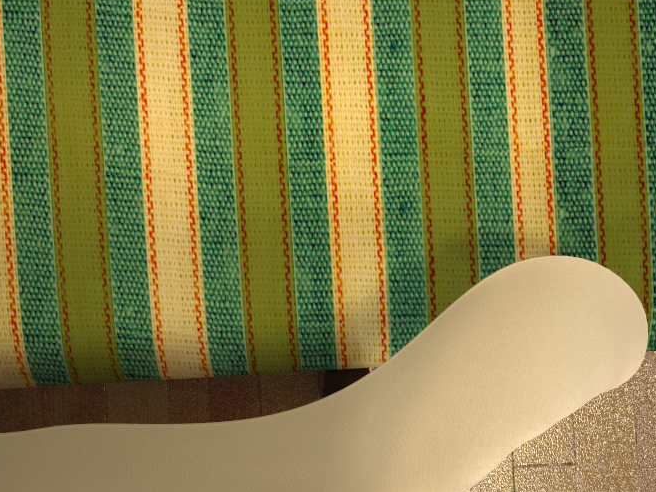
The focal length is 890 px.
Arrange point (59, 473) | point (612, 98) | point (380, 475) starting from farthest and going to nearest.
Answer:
point (612, 98), point (59, 473), point (380, 475)

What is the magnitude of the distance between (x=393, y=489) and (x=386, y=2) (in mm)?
556

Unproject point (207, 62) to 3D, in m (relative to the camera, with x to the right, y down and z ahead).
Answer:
(-0.13, -0.19, 0.93)

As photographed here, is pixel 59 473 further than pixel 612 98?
No

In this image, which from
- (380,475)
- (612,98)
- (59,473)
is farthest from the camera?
(612,98)

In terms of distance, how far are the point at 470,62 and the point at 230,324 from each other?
1.22ft

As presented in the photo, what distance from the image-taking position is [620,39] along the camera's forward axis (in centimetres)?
92

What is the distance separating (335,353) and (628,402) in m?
0.54

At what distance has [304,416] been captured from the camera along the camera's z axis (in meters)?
0.74

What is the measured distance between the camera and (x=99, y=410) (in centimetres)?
127

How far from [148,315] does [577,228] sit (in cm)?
46

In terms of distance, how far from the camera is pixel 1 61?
93cm

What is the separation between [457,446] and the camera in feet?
1.88

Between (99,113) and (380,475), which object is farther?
(99,113)

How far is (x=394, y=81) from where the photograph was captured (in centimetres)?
92

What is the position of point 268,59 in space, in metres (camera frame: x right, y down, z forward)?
(-0.06, -0.19, 0.93)

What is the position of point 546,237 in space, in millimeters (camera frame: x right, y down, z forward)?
(229, -9, 924)

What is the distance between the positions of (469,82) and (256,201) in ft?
0.84

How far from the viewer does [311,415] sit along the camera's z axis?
738 mm

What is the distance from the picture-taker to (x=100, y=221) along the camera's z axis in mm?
928

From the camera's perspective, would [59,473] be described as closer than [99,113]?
Yes

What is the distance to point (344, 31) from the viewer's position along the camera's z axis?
3.04ft

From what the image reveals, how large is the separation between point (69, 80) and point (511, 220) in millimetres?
484
